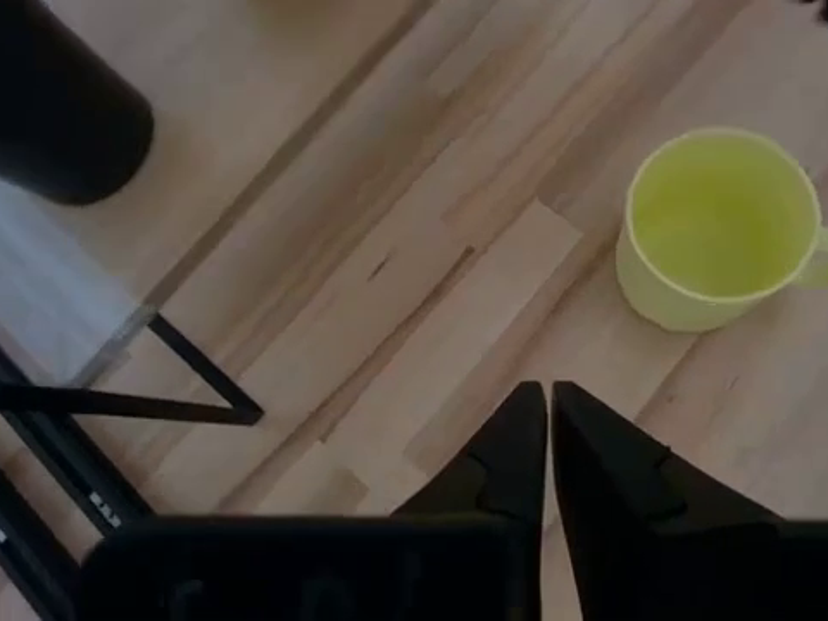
[request] Suppose you drive the end effector forward by 10 centimeters. Would you still come up short of the yellow-green mug? (yes/no)
[reply] yes
[request] Could you work out how far sideways the hand has to go to line up with the yellow-green mug (centimetres)?
[reply] 12.4 centimeters right
